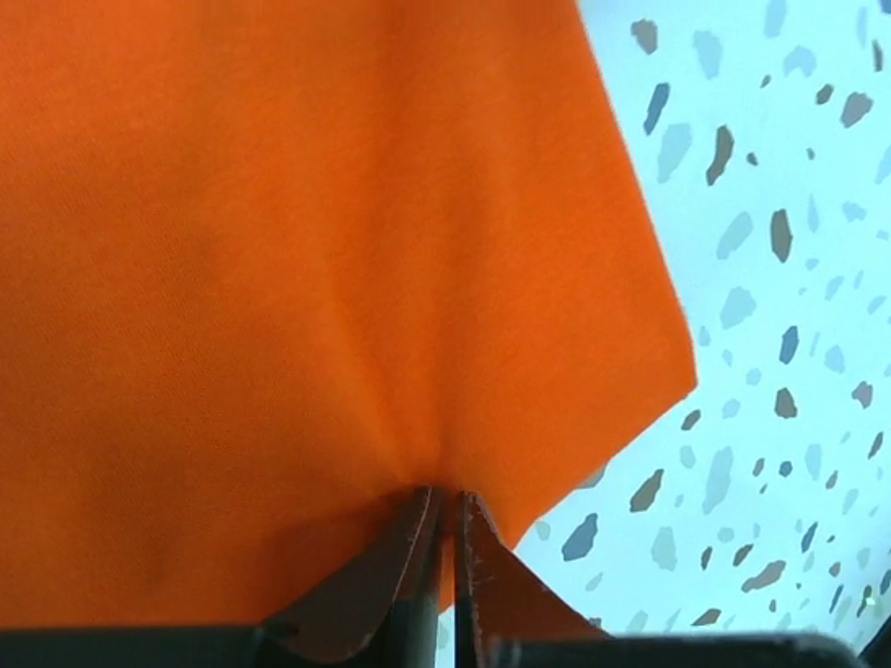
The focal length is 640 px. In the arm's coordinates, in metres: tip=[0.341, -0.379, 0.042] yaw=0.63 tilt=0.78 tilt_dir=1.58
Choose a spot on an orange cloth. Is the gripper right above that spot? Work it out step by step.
Orange cloth: at (300, 259)
Going straight down, the gripper lands at: (447, 501)
Gap right in the image ≈ -0.032 m
Gap up in the image ≈ 0.054 m
Image right, in the arm's axes = (cos(yaw), sin(yaw)) = (cos(0.63), sin(0.63)) = (0.808, 0.589)
Image up, in the arm's axes = (-sin(yaw), cos(yaw)) = (-0.589, 0.808)
Move = gap right × image right + gap up × image up = -0.032 × (0.808, 0.589) + 0.054 × (-0.589, 0.808) = (-0.058, 0.025) m
New position = tip + move = (0.341, -0.379) + (-0.058, 0.025) = (0.283, -0.354) m
Distance to move = √((-0.058)² + 0.025²) = 0.063 m
Lined up (within 0.02 m)? 0.063 ≥ 0.02, so no
